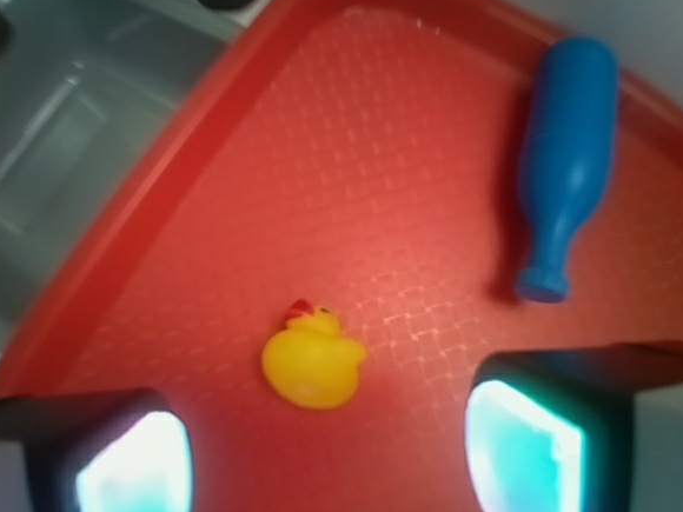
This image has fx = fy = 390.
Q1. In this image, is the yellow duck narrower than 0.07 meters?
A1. Yes.

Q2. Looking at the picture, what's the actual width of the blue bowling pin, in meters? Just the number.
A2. 0.031

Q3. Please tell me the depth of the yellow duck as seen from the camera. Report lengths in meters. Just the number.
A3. 0.118

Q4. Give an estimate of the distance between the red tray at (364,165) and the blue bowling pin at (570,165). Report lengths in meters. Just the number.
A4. 0.075

